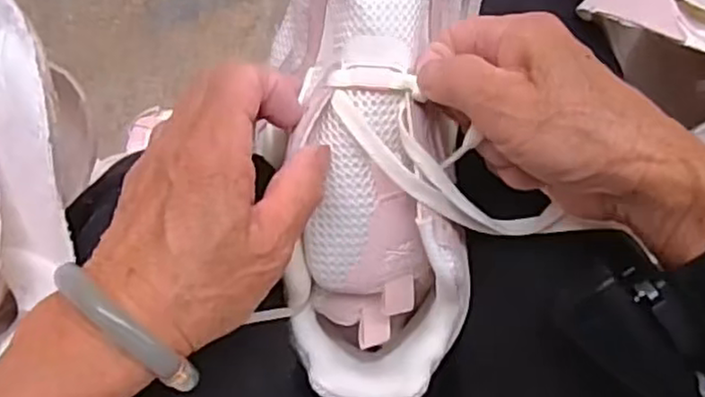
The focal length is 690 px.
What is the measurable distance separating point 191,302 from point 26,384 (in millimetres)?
58

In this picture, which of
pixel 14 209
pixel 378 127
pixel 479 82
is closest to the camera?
pixel 479 82

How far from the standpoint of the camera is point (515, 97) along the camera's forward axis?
25.5 cm

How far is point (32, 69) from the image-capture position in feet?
1.07

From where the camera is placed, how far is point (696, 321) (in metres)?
0.26

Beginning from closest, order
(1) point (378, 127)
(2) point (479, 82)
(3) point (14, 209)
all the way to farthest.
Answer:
(2) point (479, 82) < (1) point (378, 127) < (3) point (14, 209)

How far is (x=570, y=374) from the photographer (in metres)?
0.34

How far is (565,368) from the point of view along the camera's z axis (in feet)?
1.10

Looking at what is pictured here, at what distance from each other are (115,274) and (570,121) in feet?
0.57

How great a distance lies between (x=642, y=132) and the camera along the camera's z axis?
0.24 m

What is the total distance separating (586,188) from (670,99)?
0.31m

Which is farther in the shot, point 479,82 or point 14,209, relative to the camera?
point 14,209

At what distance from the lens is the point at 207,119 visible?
26.5 cm

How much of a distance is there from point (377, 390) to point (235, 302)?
0.10 metres

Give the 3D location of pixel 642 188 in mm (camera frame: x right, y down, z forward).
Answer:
(105, -4, 245)

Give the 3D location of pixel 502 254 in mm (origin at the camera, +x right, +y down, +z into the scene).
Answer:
(74, 26, 339)

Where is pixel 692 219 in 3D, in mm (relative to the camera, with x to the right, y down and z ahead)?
(121, 7, 242)

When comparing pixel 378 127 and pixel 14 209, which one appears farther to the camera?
pixel 14 209

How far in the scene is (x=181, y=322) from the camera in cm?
25.2

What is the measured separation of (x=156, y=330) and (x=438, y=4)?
0.19 m

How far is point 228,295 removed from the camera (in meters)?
0.26

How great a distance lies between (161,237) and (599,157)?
161 mm
